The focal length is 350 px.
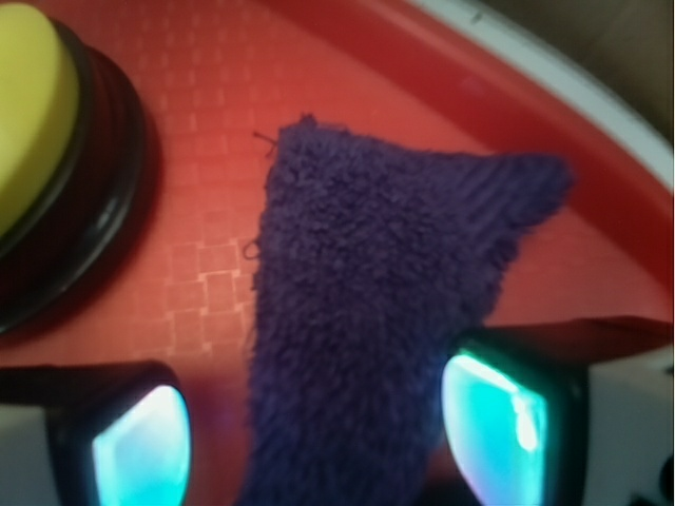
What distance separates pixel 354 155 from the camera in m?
0.09

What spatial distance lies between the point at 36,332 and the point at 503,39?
0.577ft

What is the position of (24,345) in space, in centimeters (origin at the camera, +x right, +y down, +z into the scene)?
(-7.3, 2.1, 7.9)

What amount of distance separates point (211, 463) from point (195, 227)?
2.24 inches

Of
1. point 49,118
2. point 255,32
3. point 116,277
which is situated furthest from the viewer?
point 255,32

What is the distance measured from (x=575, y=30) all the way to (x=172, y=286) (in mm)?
165

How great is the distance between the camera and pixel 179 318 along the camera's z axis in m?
0.08

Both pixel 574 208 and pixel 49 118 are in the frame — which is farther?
pixel 574 208

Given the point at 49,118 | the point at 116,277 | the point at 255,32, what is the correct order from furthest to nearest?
the point at 255,32 → the point at 116,277 → the point at 49,118

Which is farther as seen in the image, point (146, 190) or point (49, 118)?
point (146, 190)

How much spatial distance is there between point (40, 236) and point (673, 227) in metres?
0.16

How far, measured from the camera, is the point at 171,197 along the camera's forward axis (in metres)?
0.09

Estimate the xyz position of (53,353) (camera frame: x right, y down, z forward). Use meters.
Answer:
(-0.065, 0.023, 0.079)

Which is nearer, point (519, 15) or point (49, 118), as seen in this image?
point (49, 118)

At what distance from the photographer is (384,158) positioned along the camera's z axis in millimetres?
87

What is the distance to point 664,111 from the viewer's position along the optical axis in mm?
116

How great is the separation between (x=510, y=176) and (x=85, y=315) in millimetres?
115

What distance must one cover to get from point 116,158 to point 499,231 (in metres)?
0.09

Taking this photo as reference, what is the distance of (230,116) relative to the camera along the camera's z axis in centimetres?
10.0

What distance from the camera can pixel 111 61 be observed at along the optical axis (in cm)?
9.2

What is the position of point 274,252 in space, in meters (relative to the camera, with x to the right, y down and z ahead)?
(-0.010, -0.001, 0.080)

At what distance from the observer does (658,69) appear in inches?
4.30

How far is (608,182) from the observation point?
0.09 m
